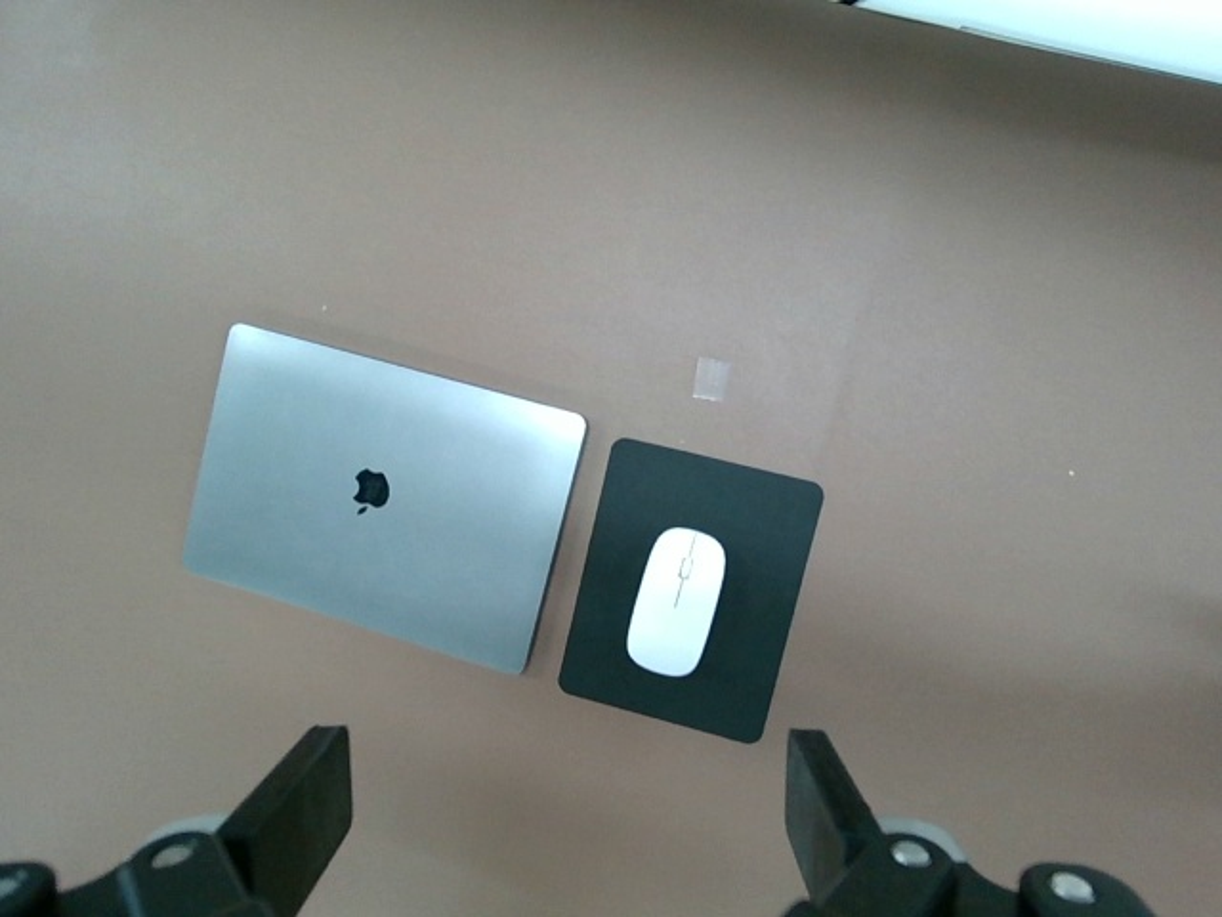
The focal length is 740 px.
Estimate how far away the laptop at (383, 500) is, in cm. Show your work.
Actual size ≈ 30.4 cm
Edges: (205, 453), (556, 546)
Size in pixels = √((556 - 205)² + (546 - 453)²) = 363 px
Distance = focal length × actual size / size in pixels = 740 × 30.4 / 363 = 62.0 cm
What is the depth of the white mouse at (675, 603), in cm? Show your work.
Actual size ≈ 11.2 cm
Edges: (655, 670), (698, 532)
Size in pixels = √((698 - 655)² + (670 - 532)²) = 145 px
Distance = focal length × actual size / size in pixels = 740 × 11.2 / 145 = 57.2 cm
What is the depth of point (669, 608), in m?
0.56
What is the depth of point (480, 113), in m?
0.56
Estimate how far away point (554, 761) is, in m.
0.59
